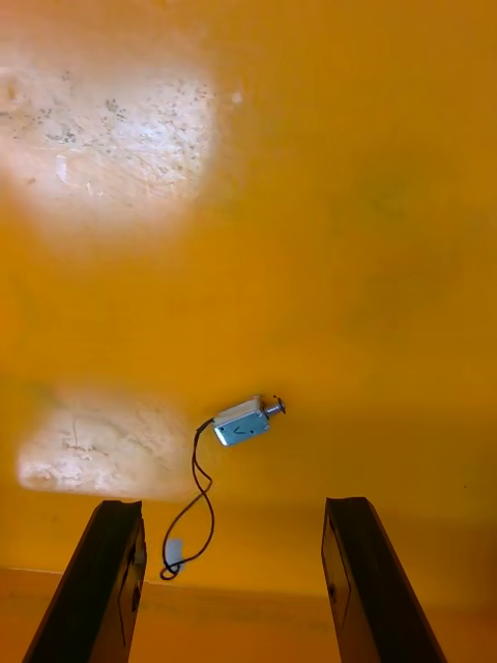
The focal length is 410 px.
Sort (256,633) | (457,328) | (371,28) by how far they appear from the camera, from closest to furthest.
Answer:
(371,28)
(457,328)
(256,633)

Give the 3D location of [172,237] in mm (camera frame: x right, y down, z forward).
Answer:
(-24, -31, 150)

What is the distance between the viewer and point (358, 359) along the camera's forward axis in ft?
0.524

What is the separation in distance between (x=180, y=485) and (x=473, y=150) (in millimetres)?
174

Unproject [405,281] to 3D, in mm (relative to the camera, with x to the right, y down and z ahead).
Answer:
(62, -15, 150)

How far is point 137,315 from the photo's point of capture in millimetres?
159

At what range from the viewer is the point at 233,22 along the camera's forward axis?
0.130m

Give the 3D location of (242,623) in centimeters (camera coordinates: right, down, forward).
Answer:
(0.2, 13.9, 18.5)

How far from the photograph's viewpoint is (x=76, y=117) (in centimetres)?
14.0

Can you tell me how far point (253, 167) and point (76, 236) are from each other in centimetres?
7.0

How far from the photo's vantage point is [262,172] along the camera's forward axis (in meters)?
0.142

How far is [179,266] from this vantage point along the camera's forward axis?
0.502 feet

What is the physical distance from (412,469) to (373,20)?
0.168 m

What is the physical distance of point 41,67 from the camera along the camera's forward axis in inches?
5.37

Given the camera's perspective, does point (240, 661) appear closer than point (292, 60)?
No

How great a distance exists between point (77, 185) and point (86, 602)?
128 millimetres

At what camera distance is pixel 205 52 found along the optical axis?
0.436 ft

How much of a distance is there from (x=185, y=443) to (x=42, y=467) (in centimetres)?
6.8

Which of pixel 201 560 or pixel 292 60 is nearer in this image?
pixel 292 60

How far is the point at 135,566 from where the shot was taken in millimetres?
94

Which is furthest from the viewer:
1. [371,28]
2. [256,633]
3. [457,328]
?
[256,633]

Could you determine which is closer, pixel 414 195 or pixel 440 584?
pixel 414 195

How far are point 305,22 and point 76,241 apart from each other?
0.356 ft
